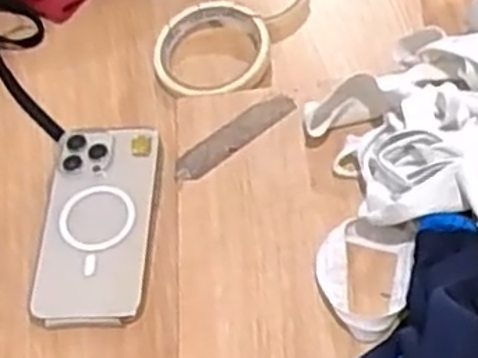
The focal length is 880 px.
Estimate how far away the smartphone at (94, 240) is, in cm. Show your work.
Opposite edges: (109, 129), (83, 326)
True span across the line of sight ≈ 14.3 cm
Apparent span = √((109 − 83)² + (326 − 129)²) = 199 px
Distance = focal length × true span ÷ apparent span = 880 × 14.3 ÷ 199 = 63.2 cm
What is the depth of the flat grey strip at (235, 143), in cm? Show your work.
Opposite edges: (176, 179), (291, 98)
True span across the line of sight ≈ 10.1 cm
Apparent span = √((291 − 176)² + (179 − 98)²) = 141 px
Distance = focal length × true span ÷ apparent span = 880 × 10.1 ÷ 141 = 63.0 cm
